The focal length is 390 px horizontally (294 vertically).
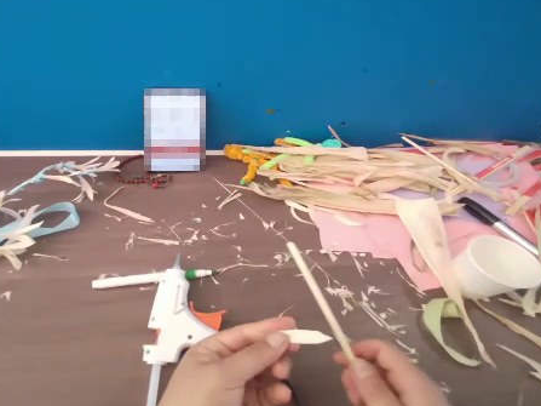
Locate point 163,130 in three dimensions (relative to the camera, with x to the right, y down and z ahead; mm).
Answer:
(-130, -116, 452)

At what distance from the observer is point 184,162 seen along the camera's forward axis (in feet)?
1.710

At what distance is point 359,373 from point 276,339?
63mm

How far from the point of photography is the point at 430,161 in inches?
22.89

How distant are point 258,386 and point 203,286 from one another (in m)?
0.143

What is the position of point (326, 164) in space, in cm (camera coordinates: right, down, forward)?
(7.6, -7.1, 55.2)

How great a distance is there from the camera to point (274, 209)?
20.37 inches

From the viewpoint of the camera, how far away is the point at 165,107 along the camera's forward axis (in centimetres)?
44.0

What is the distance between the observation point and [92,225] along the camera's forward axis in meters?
0.455

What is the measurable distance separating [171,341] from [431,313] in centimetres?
25.7

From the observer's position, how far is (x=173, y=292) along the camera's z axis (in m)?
0.395

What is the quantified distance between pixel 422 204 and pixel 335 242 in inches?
5.02

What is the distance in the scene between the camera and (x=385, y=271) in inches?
19.17

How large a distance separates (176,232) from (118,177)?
0.438 feet

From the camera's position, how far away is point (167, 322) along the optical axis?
1.256ft

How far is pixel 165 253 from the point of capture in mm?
452

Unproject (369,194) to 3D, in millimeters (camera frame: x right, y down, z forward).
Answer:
(126, -18, 534)
